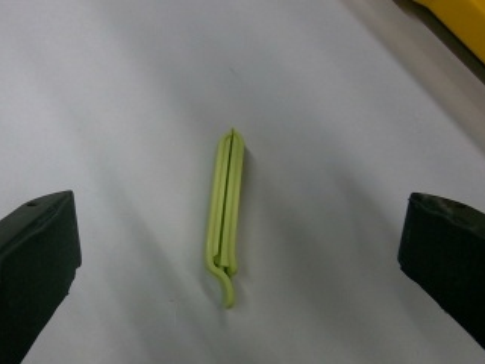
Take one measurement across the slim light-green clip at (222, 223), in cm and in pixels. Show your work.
Actual span ≈ 5.8 cm
Edge pixels: (219, 280), (229, 130)
Apparent span = √((229 − 219)² + (280 − 130)²) = 150 px
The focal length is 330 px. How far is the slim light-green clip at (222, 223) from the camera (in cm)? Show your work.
Depth = focal length × actual span ÷ apparent span = 330 × 5.8 ÷ 150 = 12.8 cm
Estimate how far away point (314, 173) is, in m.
0.144
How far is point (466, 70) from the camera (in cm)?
17.2
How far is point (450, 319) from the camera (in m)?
0.131
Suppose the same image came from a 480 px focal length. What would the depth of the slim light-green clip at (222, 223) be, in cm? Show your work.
Depth = focal length × actual span ÷ apparent span = 480 × 5.8 ÷ 150 = 18.6 cm
